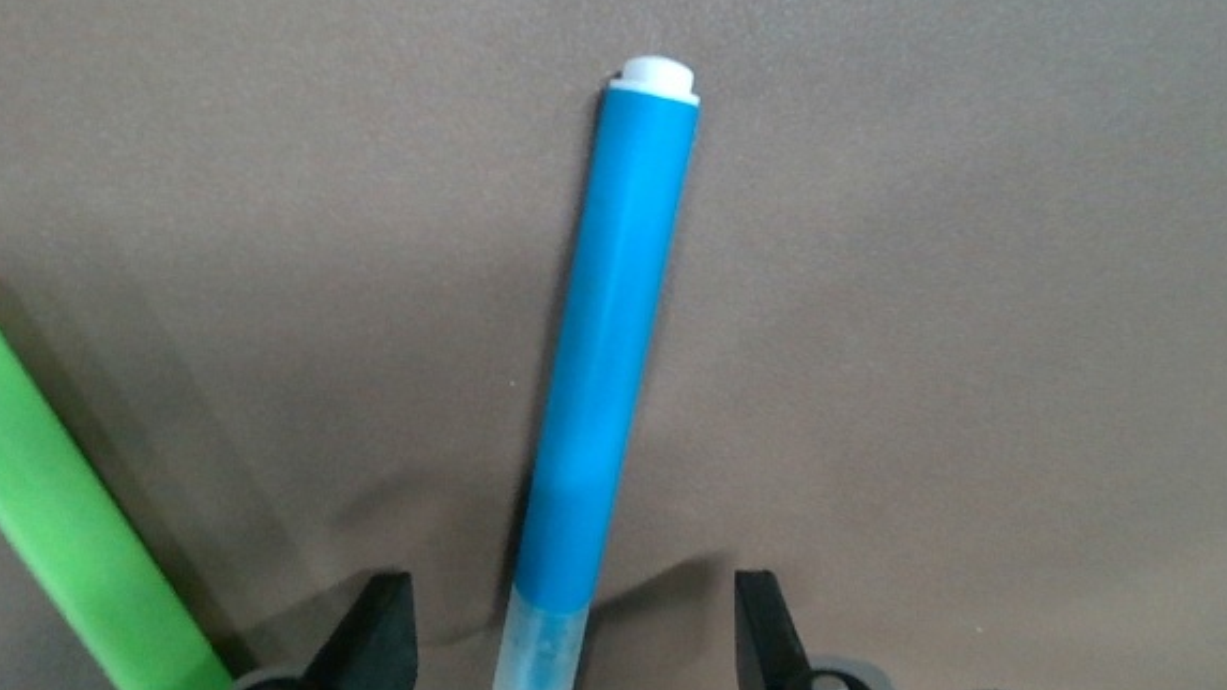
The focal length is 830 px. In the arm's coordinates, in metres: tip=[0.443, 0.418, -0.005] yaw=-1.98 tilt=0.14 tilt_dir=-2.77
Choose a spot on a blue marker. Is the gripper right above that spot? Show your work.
Blue marker: at (649, 114)
Going straight down, the gripper lands at: (573, 607)
Gap right in the picture ≈ 0.015 m
Gap up in the picture ≈ 0.095 m
Picture right, in the arm's axes = (cos(yaw), sin(yaw)) = (cos(-1.98), sin(-1.98)) = (-0.398, -0.917)
Picture up, in the arm's axes = (-sin(yaw), cos(yaw)) = (0.917, -0.398)
Move = gap right * picture right + gap up * picture up = 0.015 * (-0.398, -0.917) + 0.095 * (0.917, -0.398) = (0.081, -0.052) m
New position = tip + move = (0.443, 0.418) + (0.081, -0.052) = (0.524, 0.366) m
Length of the move = sqrt(0.081^2 + (-0.052)^2) = 0.096 m
Lined up (within 0.02 m)? 0.096 >= 0.02, so no
